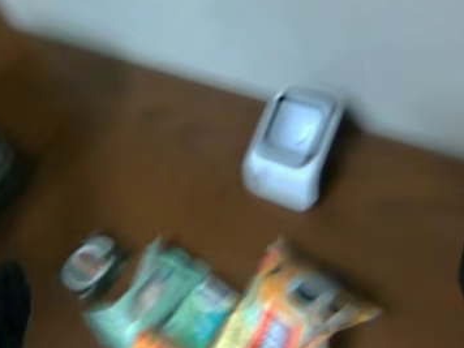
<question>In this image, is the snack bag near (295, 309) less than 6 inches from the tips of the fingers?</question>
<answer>no</answer>
